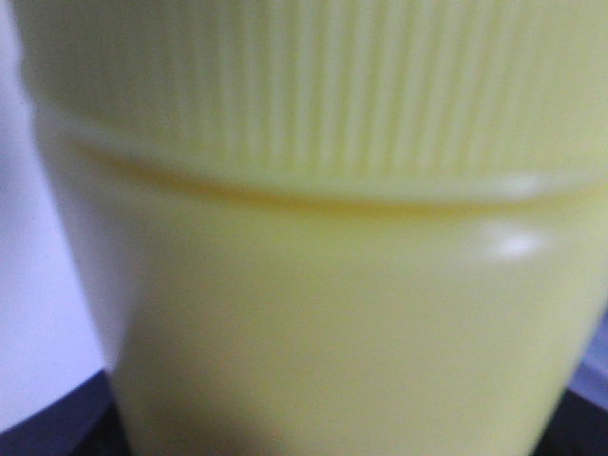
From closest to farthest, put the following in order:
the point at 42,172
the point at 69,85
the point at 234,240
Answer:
the point at 234,240, the point at 69,85, the point at 42,172

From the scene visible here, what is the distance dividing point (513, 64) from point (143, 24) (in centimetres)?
4.3

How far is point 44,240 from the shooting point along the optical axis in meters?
0.281

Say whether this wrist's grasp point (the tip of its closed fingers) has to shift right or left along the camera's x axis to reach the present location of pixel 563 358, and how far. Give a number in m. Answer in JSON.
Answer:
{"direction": "right", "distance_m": 0.035}

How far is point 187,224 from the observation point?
0.054 m

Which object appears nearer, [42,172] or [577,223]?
[577,223]

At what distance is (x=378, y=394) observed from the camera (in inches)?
2.01

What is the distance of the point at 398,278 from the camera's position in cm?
5.3

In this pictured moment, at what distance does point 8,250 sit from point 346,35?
278 millimetres

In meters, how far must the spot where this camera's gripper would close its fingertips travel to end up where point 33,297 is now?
0.252

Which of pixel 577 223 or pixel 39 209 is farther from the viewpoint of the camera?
pixel 39 209

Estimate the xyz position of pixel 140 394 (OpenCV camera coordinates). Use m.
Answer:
(-0.027, 0.029, 0.077)

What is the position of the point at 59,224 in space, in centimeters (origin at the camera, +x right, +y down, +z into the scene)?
(-14.9, 0.4, 28.1)

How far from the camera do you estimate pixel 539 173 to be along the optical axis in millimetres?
62

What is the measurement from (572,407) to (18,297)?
308 millimetres

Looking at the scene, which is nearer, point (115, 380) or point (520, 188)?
point (520, 188)

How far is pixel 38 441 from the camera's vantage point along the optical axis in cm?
6.6

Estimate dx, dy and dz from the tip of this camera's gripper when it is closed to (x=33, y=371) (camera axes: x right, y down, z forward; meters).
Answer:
(-0.196, 0.078, 0.218)

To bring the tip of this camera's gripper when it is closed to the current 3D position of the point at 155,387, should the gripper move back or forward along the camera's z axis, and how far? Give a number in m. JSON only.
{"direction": "back", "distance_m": 0.062}

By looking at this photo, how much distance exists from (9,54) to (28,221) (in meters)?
0.096

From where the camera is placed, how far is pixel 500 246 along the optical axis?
0.057 meters

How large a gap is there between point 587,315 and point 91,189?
0.245 ft

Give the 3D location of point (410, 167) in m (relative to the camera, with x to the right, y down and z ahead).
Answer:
(0.013, -0.006, 0.058)

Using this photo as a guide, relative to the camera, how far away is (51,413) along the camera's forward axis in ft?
0.241

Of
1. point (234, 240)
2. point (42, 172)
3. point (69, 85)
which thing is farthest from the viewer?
point (42, 172)

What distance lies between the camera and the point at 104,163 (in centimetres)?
6.9

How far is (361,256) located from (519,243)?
0.069 feet
